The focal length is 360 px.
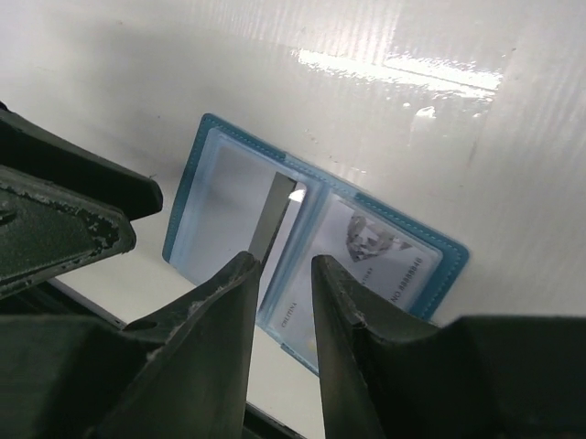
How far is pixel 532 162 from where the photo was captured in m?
0.15

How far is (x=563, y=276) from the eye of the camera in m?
0.15

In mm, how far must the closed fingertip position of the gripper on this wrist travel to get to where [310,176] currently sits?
57

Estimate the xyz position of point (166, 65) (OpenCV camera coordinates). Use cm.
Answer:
(-7.4, -9.1, 20.8)

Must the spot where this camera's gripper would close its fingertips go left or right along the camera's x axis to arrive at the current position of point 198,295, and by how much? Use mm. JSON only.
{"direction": "left", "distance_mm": 23}

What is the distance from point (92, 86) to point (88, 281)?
0.15m

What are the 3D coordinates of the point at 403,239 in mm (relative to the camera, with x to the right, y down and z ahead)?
(54, 9, 174)

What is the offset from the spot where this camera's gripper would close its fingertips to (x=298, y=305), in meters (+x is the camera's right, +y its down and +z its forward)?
(0.006, 0.028, 0.051)

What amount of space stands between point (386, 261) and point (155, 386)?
147mm

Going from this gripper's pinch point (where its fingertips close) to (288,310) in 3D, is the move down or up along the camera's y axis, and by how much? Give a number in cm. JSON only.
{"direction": "down", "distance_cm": 3.2}

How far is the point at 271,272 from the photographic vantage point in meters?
0.20

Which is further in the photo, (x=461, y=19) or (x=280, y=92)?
(x=280, y=92)

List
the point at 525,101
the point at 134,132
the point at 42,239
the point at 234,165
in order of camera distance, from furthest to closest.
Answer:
the point at 134,132 → the point at 234,165 → the point at 525,101 → the point at 42,239

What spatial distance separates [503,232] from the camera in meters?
0.16

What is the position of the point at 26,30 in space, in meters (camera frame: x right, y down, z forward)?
(-0.187, -0.134, 0.246)

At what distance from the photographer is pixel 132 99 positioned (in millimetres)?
221

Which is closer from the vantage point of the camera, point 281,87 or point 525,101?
point 525,101

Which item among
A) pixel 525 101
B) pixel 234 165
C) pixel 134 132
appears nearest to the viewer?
pixel 525 101

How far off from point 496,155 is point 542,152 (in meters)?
0.02

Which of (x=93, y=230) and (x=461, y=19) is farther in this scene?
(x=461, y=19)

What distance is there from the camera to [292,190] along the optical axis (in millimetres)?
192

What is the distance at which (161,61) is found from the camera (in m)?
0.21

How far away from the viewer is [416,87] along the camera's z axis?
0.527 feet

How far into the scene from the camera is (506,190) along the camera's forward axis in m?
0.16

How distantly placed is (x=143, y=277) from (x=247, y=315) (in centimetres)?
17.1

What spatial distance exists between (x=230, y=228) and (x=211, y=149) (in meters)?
0.05

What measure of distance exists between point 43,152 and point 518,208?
20.2 cm
